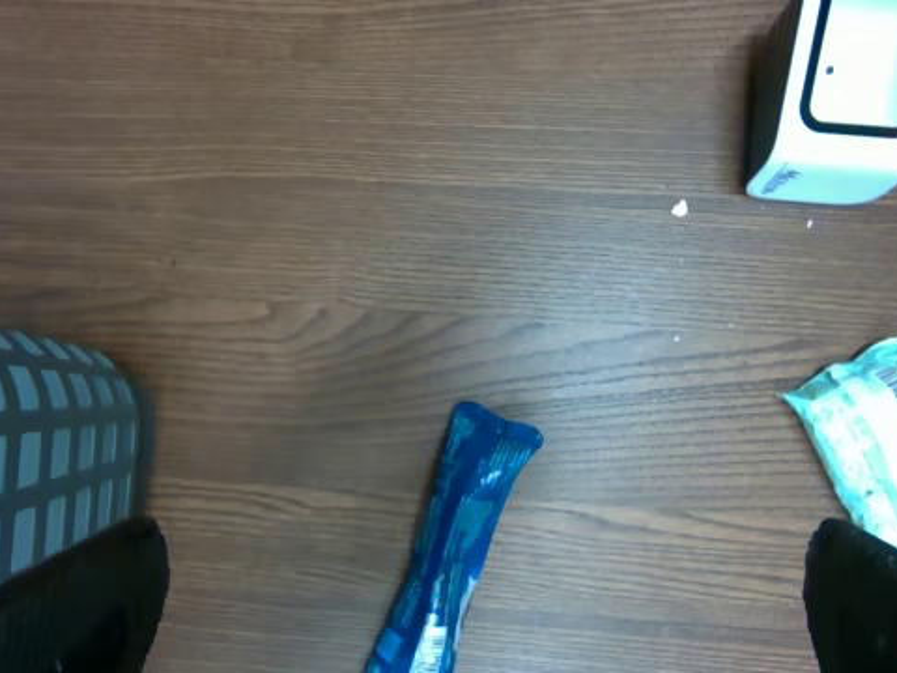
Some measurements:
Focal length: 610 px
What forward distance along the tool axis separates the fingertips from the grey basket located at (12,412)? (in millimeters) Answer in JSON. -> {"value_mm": 145}
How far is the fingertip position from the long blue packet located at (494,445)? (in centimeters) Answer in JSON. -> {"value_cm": 28.3}
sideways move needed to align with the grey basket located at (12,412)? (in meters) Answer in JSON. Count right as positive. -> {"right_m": -0.199}
